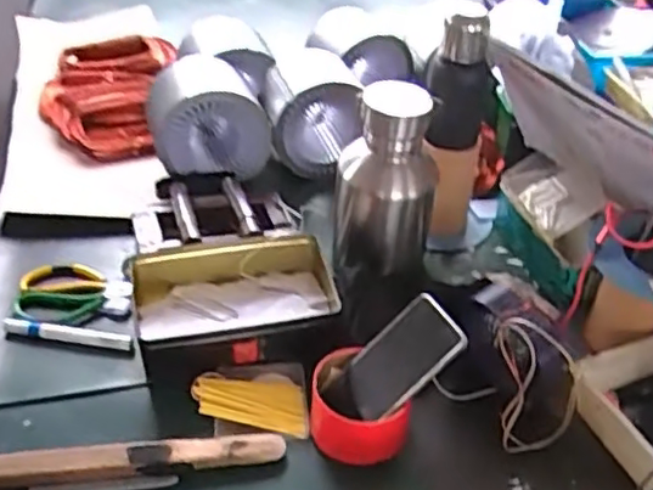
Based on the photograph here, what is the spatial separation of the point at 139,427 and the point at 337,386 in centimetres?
22.1

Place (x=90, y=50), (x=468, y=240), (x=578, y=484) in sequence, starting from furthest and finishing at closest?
(x=90, y=50), (x=468, y=240), (x=578, y=484)

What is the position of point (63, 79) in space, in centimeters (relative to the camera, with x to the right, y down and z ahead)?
(-43.6, -27.3, 130.4)

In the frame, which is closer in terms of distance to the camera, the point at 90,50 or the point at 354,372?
the point at 354,372

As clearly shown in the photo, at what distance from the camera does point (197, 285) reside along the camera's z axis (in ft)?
2.907

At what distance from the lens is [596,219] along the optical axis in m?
0.901

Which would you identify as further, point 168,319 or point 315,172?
point 315,172

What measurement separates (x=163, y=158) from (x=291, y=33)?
2.013 ft

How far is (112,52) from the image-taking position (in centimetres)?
138.2

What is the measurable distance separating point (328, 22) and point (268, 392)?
73.2 cm

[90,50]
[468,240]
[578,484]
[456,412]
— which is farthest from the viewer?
[90,50]

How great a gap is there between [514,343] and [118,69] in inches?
35.32

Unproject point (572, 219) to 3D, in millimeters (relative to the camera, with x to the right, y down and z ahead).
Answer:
(323, -33, 920)

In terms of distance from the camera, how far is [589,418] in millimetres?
730

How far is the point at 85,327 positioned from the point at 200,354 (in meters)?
0.138

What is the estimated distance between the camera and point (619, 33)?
4.603 ft

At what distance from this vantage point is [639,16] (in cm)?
144.0

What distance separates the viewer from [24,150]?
1196 millimetres

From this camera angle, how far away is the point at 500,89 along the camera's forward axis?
45.73 inches

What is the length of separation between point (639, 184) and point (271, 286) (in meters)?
0.469

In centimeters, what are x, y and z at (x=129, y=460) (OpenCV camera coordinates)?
(-18.6, 20.7, 69.4)

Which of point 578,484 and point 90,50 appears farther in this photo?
point 90,50

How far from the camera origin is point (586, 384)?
28.62 inches
